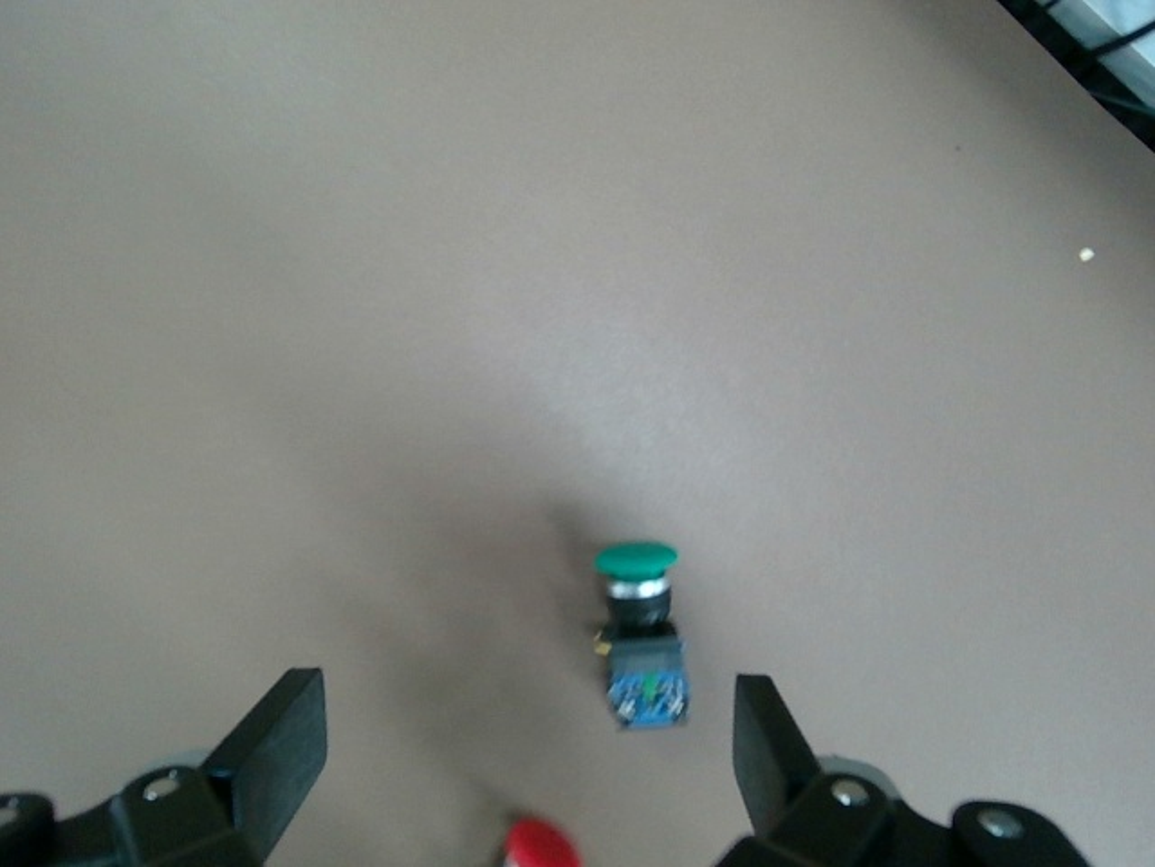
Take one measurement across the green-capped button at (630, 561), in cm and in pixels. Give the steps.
Physical size: about 3.5 cm
Edge pixels: (596, 561), (675, 561)
Size in the image = 675 - 596 = 79 px
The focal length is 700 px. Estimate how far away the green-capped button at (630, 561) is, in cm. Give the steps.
Depth = focal length * physical size / size in the image = 700 * 3.5 / 79 = 31.0 cm
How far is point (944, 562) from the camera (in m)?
0.329
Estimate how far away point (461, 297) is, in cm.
33.4
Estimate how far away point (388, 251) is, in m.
0.334
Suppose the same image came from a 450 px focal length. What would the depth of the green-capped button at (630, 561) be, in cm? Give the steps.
Depth = focal length * physical size / size in the image = 450 * 3.5 / 79 = 19.9 cm
